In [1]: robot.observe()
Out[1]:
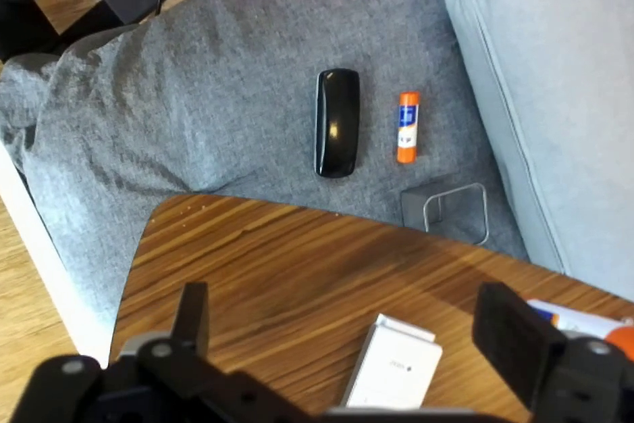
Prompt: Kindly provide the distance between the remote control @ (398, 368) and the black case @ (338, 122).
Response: 51.1 cm

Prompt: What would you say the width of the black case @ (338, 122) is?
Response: 6.4 cm

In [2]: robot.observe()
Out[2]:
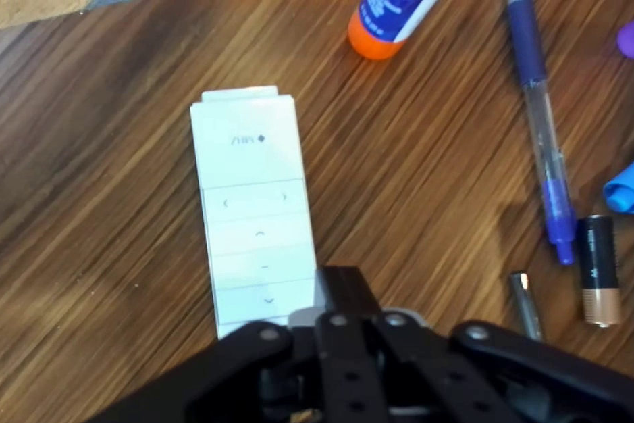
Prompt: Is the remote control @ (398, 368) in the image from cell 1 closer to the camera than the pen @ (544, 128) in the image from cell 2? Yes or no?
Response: No

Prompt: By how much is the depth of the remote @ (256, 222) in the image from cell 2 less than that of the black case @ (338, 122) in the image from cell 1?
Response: 52.7 cm

